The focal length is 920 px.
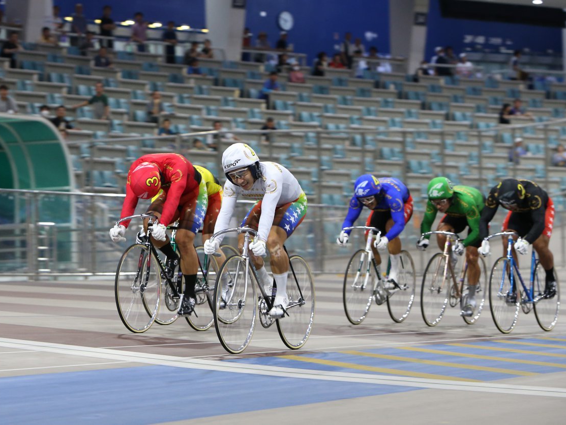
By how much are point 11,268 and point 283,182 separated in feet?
27.4

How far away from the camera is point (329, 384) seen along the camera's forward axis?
21.0 feet

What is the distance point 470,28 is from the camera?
132ft

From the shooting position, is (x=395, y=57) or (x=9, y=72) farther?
(x=395, y=57)

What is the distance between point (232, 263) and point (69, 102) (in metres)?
12.7

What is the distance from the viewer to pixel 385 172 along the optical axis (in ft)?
61.0

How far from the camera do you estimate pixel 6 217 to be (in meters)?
14.9

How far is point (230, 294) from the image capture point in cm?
755

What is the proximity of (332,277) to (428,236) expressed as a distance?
7559 mm

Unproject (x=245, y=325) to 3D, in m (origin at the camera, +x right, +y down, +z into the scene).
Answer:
(-0.32, 0.95, 7.73)

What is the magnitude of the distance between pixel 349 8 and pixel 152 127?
2045 centimetres

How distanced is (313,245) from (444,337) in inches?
340

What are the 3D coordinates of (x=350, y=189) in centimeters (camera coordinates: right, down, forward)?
(135, -46, 1847)

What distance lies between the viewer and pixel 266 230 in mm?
7532

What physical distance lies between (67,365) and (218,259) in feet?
7.69

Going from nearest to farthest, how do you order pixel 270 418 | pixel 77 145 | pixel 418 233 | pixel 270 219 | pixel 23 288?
pixel 270 418
pixel 270 219
pixel 23 288
pixel 77 145
pixel 418 233

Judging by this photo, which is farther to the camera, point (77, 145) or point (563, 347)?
point (77, 145)

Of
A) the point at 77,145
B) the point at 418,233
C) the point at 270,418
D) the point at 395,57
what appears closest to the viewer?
the point at 270,418

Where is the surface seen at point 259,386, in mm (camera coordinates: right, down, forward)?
(-159, 1176, 6216)

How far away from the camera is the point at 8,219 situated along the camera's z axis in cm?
1496

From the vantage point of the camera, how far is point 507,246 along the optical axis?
10660mm

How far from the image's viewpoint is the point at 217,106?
2190cm
